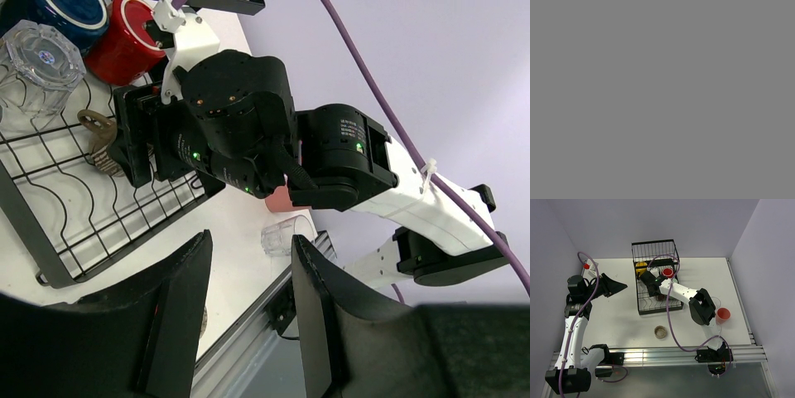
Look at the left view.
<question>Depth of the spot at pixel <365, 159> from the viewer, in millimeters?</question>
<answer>253mm or so.</answer>
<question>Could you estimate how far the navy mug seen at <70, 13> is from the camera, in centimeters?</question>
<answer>About 32.9cm from the camera.</answer>
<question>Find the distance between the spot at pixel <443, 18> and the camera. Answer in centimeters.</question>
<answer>Roughly 69.7cm from the viewpoint.</answer>
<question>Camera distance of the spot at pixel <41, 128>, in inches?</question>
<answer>The depth is 14.6in.</answer>
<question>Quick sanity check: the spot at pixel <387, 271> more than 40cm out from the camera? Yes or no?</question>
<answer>Yes.</answer>
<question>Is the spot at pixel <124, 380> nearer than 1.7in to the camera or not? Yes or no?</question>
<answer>No.</answer>
